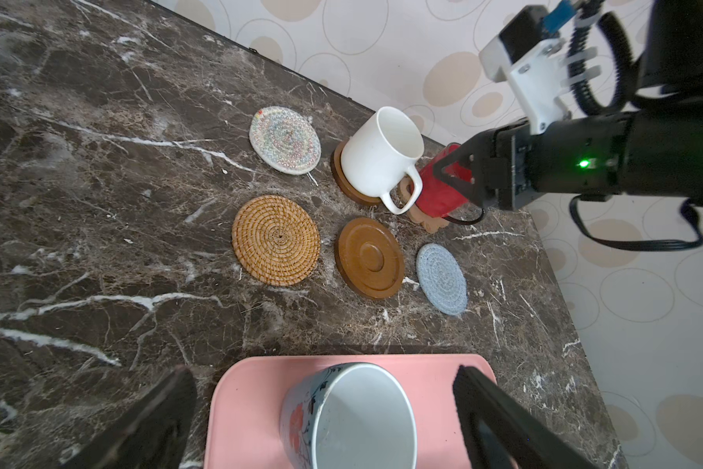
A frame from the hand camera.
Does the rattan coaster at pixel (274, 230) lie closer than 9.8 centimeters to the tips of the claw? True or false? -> false
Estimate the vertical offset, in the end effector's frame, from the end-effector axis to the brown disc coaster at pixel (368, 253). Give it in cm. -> The TCP, moving up or down in the gripper's own frame to center on the brown disc coaster at pixel (368, 253), needs to go 9.6 centimeters down.
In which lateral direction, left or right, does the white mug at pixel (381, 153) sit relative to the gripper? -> The white mug at pixel (381, 153)? right.
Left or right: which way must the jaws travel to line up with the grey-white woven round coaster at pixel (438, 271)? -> Going by the photo, right.
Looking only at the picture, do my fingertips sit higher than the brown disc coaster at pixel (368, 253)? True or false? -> False.
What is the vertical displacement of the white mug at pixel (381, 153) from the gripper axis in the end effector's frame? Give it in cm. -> Shift 2.4 centimeters up to line up.
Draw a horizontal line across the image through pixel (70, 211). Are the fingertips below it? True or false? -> True.
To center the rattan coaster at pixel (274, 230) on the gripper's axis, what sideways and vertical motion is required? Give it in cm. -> Aligning the claw with the rattan coaster at pixel (274, 230) in the gripper's own frame takes 5.5 centimeters left and 4.6 centimeters down.
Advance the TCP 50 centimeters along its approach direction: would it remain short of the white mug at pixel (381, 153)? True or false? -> false
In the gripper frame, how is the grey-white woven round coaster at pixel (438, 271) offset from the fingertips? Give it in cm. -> Move the gripper 18.6 centimeters right, 14.8 centimeters down and 28.7 centimeters forward.
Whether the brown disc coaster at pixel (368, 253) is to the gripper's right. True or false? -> true
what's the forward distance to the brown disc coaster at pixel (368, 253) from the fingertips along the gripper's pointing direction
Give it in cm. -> 25.3 centimeters forward.
